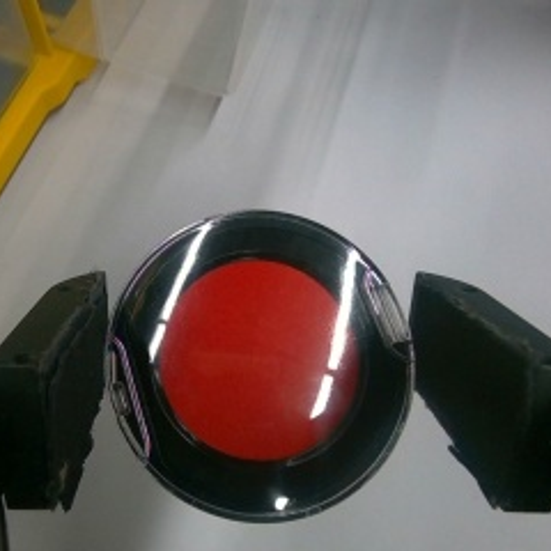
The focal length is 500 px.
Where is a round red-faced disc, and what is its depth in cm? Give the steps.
Position in the image: (258, 359)
Endpoints: (216, 448), (304, 271)
Size in pixels = √((304 - 216)² + (448 - 271)²) = 198 px
Physical size ≈ 3.3 cm
Distance = focal length · physical size / size in pixels = 500 · 3.3 / 198 = 8.3 cm
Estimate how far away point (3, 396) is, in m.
0.066
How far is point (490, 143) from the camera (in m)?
0.276
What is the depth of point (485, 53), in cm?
30.1
